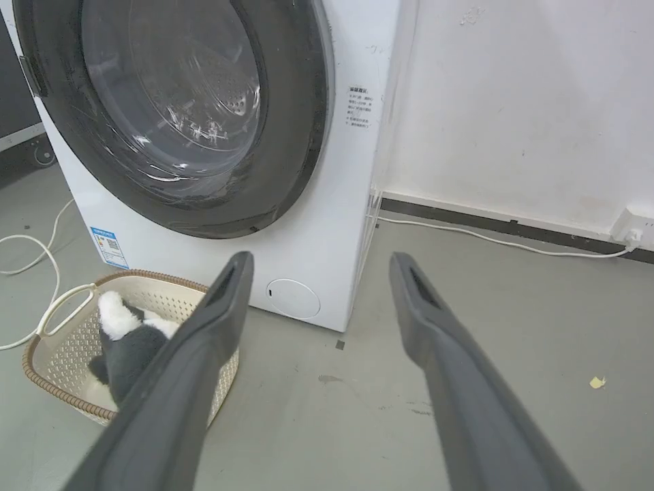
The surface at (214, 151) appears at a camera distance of 55.2 centimetres.
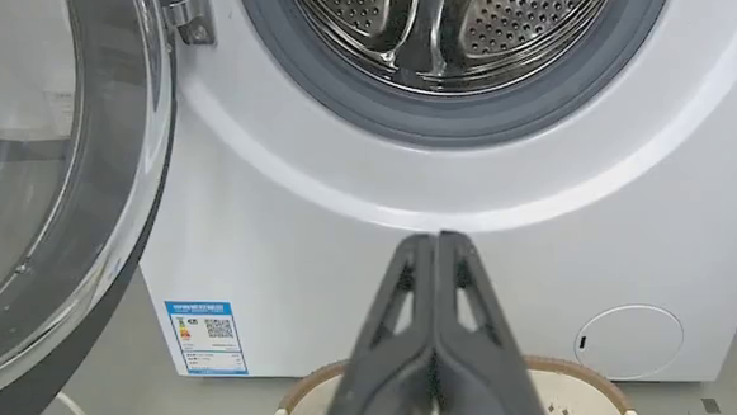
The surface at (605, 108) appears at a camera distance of 50.4 centimetres.
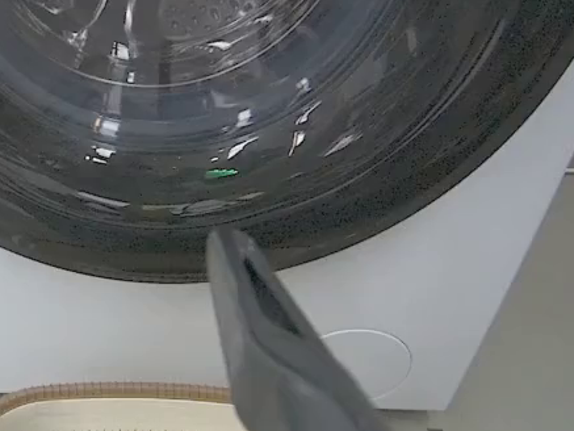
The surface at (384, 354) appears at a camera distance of 63.7 centimetres.
